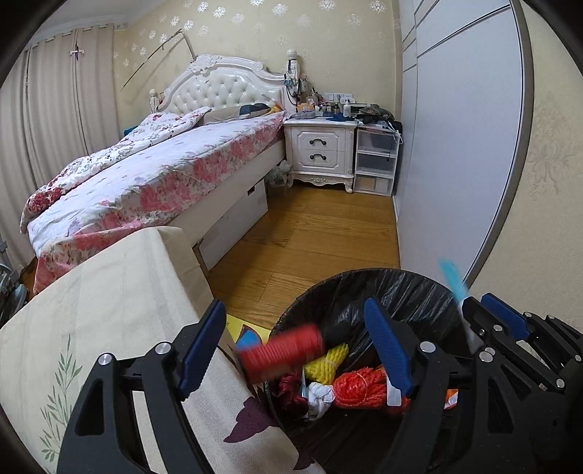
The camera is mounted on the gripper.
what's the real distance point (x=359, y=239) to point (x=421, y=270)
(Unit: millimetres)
565
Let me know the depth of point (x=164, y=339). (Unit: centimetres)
15.1
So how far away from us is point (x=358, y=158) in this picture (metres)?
1.547
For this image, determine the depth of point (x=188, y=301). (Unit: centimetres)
18.4
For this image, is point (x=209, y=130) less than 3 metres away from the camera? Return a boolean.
True
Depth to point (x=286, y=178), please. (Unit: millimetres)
1548
